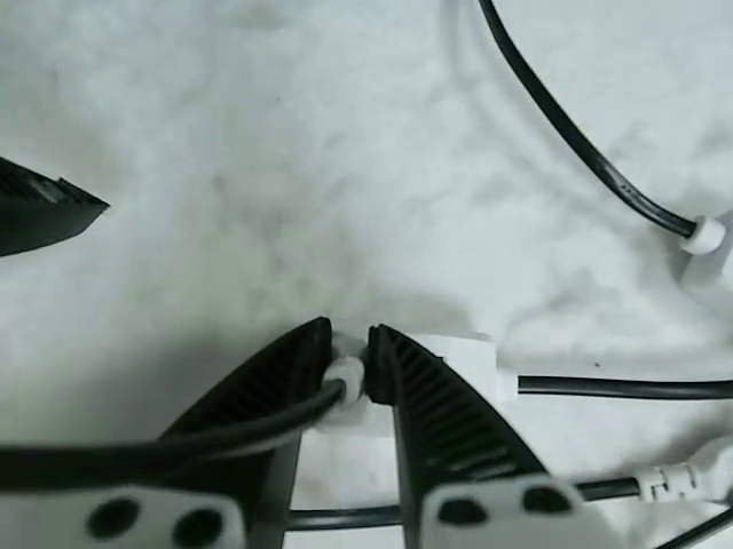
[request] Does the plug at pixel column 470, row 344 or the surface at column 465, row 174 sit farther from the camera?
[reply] the surface at column 465, row 174
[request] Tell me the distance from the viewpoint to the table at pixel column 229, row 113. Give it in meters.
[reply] 0.164 meters
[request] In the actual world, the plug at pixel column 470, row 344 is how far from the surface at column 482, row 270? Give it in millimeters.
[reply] 31 millimeters
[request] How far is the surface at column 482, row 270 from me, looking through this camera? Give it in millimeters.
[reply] 156 millimeters
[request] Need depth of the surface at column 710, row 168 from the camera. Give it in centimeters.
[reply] 16.4 centimeters
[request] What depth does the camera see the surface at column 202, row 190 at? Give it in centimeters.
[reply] 15.8 centimeters
